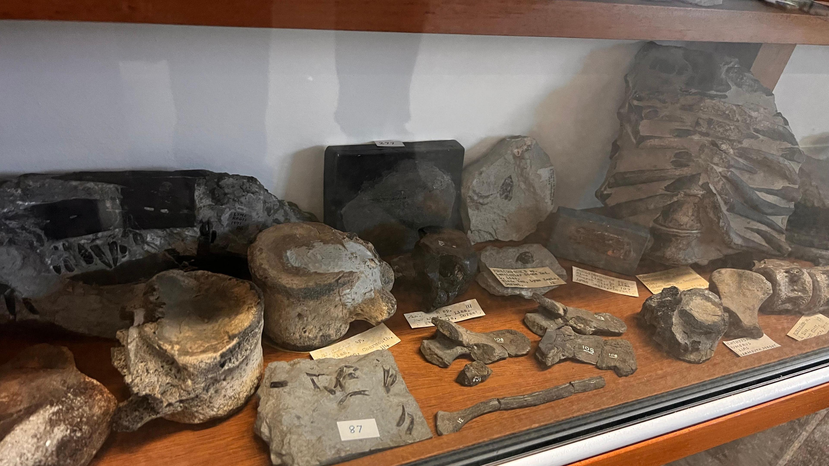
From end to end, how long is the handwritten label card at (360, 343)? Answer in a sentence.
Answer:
The longest side of the handwritten label card at (360, 343) is approximately 0.072 metres.
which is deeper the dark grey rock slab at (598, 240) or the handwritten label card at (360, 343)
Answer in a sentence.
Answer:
Measured from the camera, the farther of the dark grey rock slab at (598, 240) and the handwritten label card at (360, 343) is the dark grey rock slab.
